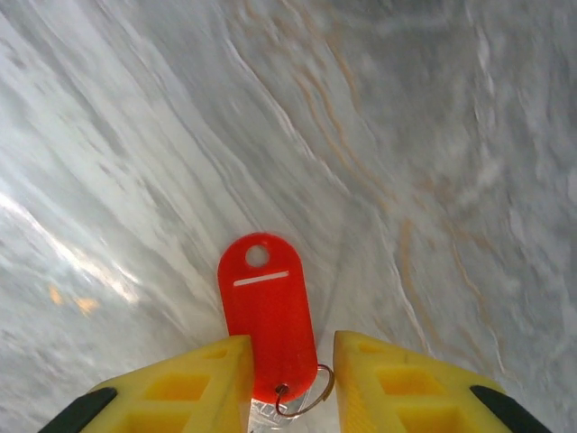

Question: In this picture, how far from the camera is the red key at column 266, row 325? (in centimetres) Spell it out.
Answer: Nine centimetres.

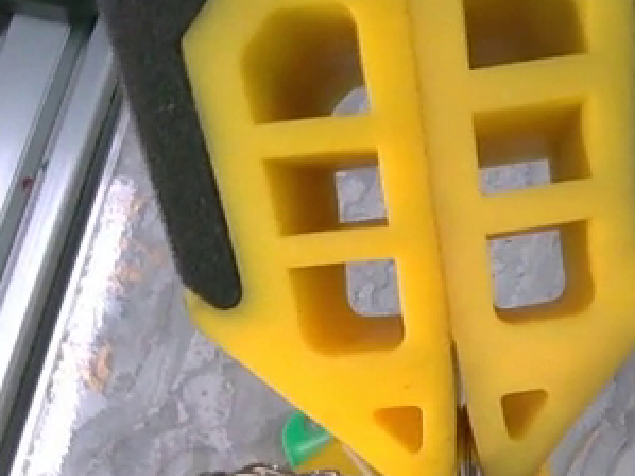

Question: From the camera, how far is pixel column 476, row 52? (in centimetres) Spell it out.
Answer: Eight centimetres.

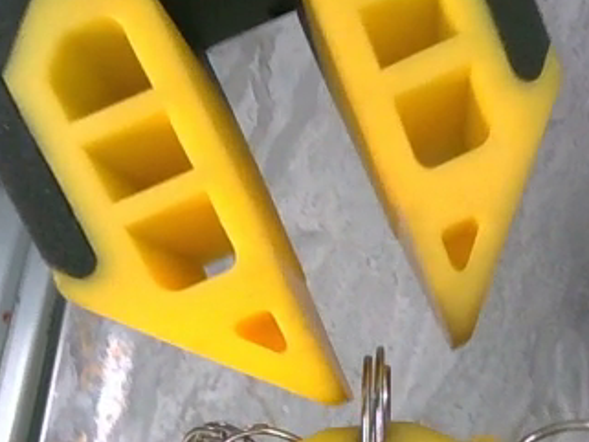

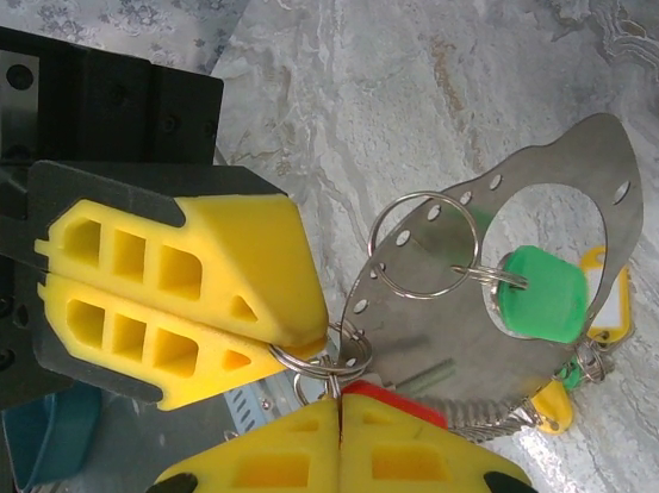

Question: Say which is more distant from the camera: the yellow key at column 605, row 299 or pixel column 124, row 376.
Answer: The yellow key at column 605, row 299.

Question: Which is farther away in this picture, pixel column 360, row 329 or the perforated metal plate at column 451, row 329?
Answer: The perforated metal plate at column 451, row 329.

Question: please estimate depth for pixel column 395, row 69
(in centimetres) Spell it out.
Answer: Thirty-seven centimetres.

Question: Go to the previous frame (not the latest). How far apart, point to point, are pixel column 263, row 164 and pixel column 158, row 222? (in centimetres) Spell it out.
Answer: Twenty-six centimetres.

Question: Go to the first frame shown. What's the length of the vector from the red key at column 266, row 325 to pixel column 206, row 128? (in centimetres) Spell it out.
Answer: Five centimetres.

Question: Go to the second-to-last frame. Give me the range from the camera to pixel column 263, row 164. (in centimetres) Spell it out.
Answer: Thirty-five centimetres.

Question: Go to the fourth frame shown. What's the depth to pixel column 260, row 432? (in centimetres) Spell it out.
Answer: Eight centimetres.

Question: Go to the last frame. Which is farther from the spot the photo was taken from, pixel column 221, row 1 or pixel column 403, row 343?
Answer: Pixel column 221, row 1.

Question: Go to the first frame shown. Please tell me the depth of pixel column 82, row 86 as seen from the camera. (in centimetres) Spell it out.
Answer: Eight centimetres.

